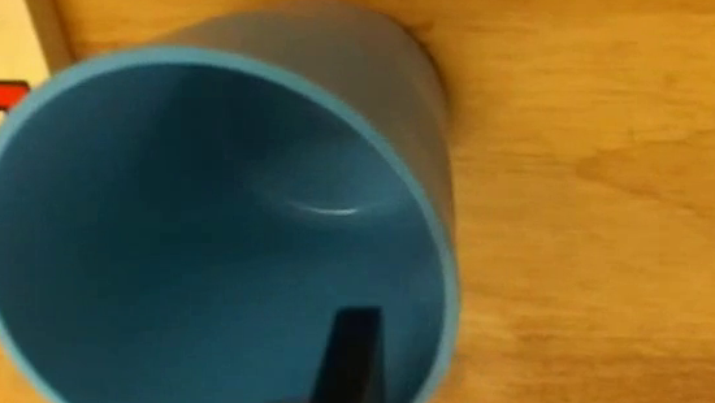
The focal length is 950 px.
<question>Does the surface at column 334, row 11 fall at a range of less than 320 mm from the camera? Yes or no?</question>
<answer>yes</answer>
<question>Does the surface at column 710, row 402 fall at a range of less than 100 mm from the camera? Yes or no?</question>
<answer>no</answer>
<question>Does the surface at column 564, row 130 fall at a range of less than 160 mm from the camera? Yes or no?</question>
<answer>no</answer>
<question>Does the surface at column 701, row 195 fall at a range of less than 440 mm from the camera? Yes or no?</question>
<answer>yes</answer>
<question>Does the surface at column 619, row 152 fall at a range of less than 100 mm from the camera? Yes or no?</question>
<answer>no</answer>
<question>Does the surface at column 333, row 263 fall at a range of less than 100 mm from the camera? Yes or no?</question>
<answer>no</answer>
